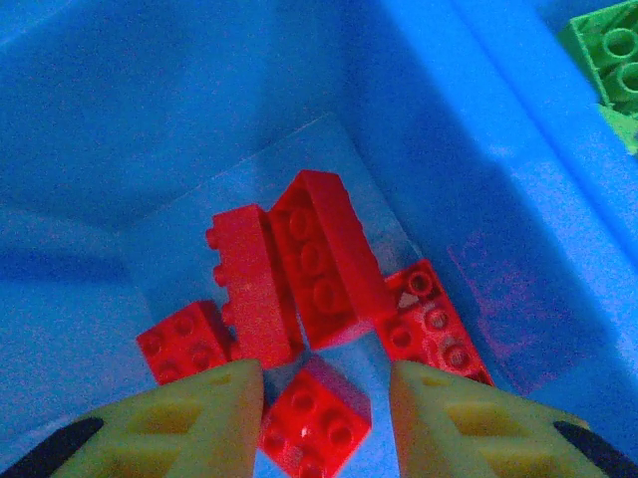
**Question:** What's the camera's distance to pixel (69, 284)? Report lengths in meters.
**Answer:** The depth is 0.149 meters.

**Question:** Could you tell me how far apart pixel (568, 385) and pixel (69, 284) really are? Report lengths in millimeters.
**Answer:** Somewhere around 167 millimeters.

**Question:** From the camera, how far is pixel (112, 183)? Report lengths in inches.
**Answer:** Maybe 6.0 inches.

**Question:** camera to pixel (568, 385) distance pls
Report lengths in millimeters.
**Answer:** Roughly 91 millimeters from the viewpoint.

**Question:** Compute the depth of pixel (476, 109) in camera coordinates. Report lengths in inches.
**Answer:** Roughly 2.8 inches.

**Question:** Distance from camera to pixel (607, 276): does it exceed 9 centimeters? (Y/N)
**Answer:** N

